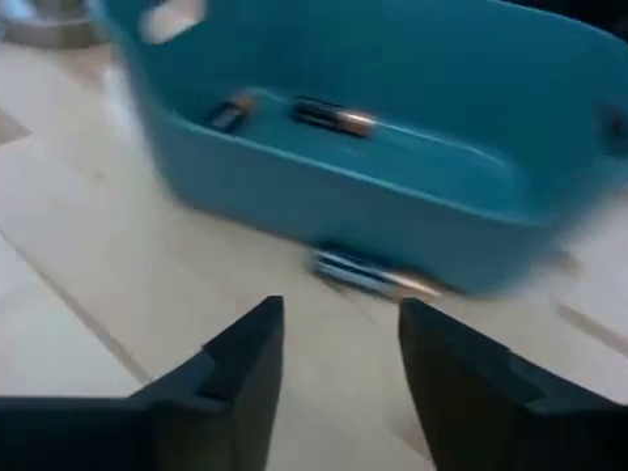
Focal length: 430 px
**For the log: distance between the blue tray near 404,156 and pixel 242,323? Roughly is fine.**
19 cm

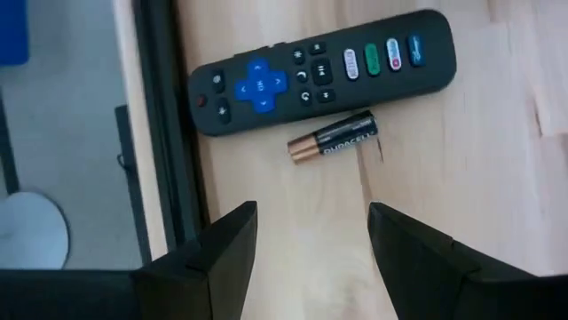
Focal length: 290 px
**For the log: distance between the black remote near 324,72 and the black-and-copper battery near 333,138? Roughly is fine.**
3 cm

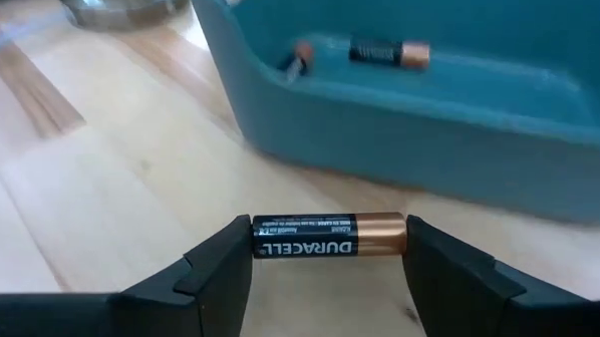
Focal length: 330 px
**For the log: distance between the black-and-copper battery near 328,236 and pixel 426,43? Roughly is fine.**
17 cm

